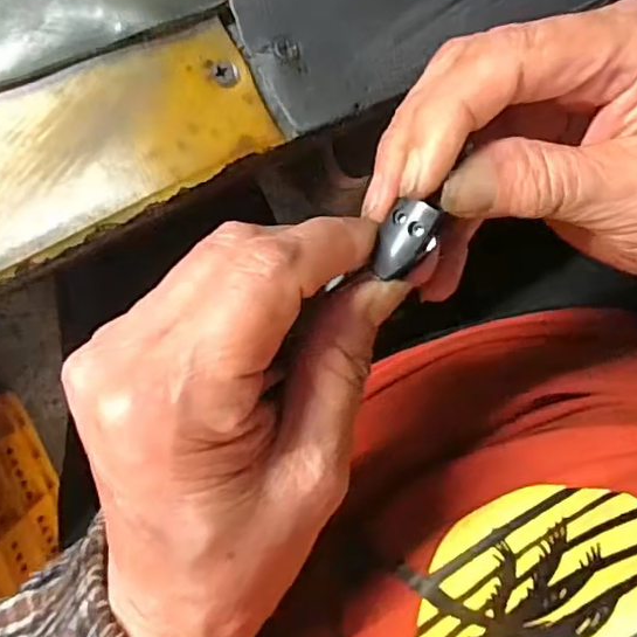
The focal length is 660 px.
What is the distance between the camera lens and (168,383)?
0.141m

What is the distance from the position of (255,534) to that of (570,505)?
10.7 centimetres

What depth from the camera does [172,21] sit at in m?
0.197

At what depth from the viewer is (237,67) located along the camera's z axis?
0.657 feet

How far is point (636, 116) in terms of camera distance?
16.2 centimetres

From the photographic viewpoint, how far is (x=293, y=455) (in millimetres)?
166

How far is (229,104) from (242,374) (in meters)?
0.097

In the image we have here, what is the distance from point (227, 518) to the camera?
154 millimetres

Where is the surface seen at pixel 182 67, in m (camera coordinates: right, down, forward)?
(-0.042, -0.080, 0.200)

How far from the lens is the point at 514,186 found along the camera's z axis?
164 millimetres

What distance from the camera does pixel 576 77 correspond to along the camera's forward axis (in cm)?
15.5

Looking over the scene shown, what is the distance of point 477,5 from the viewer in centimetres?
19.9

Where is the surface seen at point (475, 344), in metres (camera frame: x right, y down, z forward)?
(0.078, 0.010, 0.324)

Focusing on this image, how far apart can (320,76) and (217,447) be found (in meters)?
0.114

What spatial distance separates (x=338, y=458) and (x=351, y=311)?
3.6 cm

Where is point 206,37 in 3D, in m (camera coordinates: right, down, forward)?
(-0.035, -0.089, 0.199)

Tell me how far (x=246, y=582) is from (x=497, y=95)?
12.9 centimetres
